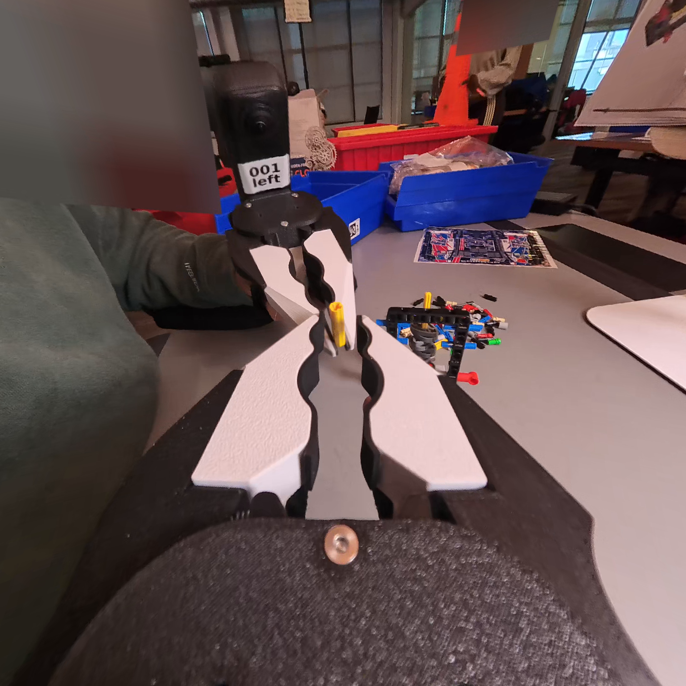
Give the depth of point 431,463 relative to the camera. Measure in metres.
About 0.067 metres
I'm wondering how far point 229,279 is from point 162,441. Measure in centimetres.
About 27.8 centimetres
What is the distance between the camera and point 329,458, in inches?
About 8.5 inches
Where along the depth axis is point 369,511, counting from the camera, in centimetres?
About 18.4 centimetres
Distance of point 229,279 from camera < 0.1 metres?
No
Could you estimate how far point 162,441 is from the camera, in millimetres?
About 72 millimetres
